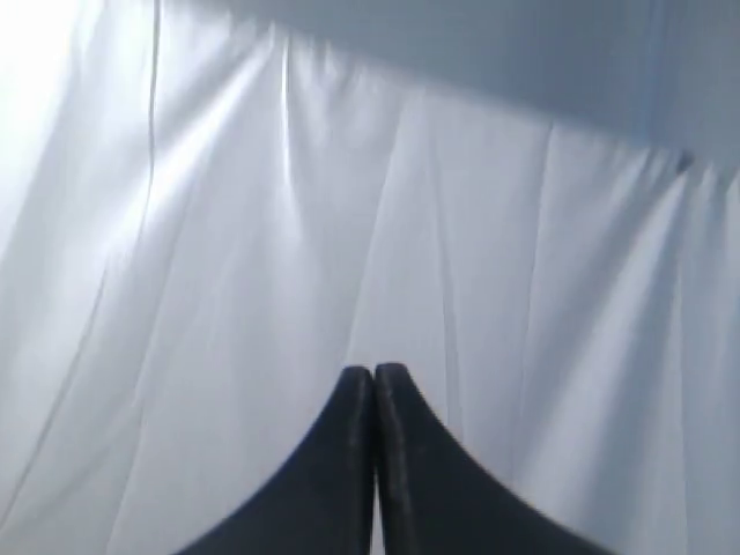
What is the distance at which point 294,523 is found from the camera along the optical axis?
2.58 inches

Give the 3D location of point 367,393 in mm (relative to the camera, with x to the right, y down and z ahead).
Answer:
(0, 25, 102)

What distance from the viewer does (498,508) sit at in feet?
0.223

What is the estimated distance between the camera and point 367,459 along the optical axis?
0.300 feet

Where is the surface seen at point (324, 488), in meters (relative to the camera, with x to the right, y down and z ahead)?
(-0.006, 0.030, 0.074)

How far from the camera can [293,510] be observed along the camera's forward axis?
0.069 metres

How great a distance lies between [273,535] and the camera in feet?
0.207

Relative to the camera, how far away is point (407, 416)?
9.3 cm

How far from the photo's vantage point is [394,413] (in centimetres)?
9.4

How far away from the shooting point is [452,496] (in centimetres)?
7.0

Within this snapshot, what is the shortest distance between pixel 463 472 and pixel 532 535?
0.054ft

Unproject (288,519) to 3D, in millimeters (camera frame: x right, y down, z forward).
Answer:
(-9, 31, 67)

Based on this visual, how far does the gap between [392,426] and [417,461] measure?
1.2 cm

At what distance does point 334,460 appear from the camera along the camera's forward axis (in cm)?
8.1
